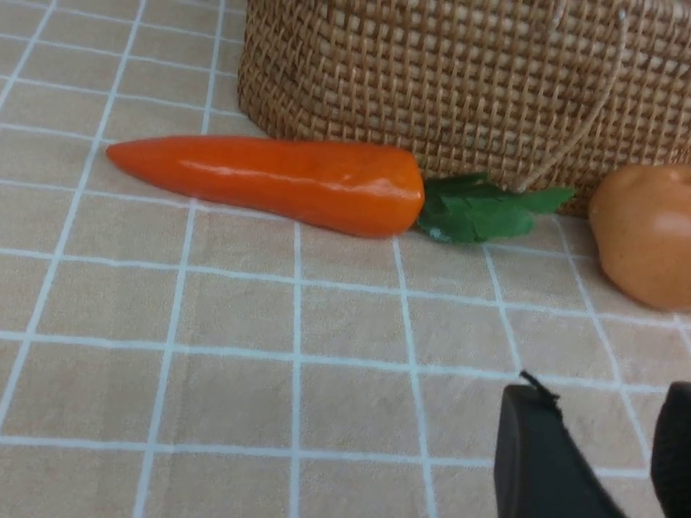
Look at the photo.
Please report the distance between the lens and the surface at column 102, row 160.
About 32.2 cm.
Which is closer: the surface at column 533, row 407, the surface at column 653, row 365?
The surface at column 533, row 407.
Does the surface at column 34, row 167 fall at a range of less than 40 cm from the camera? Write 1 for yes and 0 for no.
1
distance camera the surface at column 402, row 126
About 30.9 cm.
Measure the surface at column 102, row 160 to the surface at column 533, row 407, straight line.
About 27.5 cm.
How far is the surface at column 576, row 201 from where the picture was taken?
About 34.4 cm.
